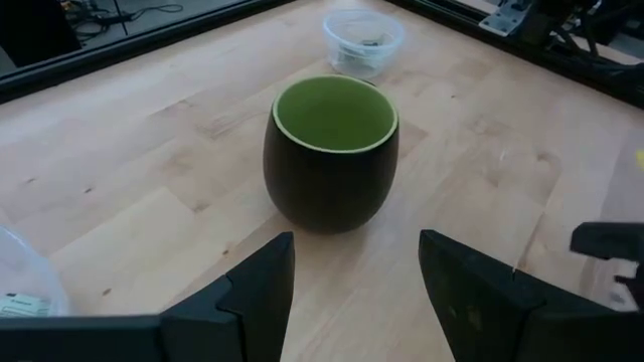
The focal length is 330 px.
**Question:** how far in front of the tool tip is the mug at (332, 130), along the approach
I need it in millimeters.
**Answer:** Approximately 169 mm.

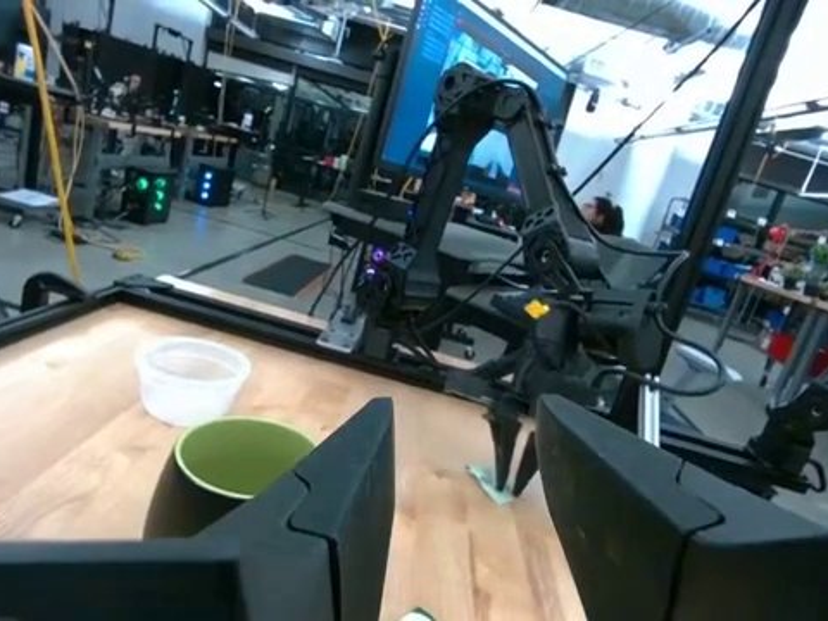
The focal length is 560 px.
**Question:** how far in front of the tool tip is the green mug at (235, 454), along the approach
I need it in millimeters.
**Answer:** Approximately 200 mm.

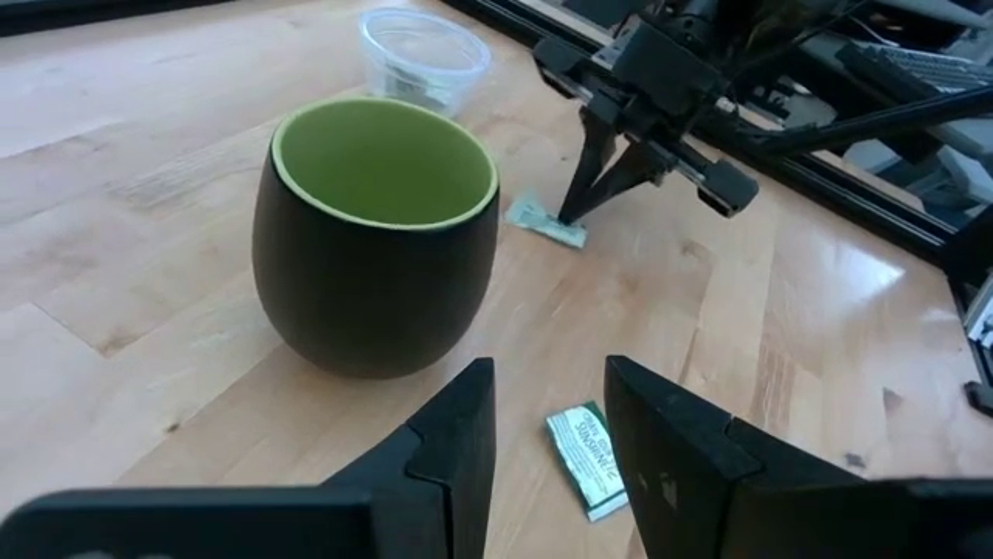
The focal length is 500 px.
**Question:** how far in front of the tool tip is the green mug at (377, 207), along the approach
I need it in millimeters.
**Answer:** Approximately 141 mm.

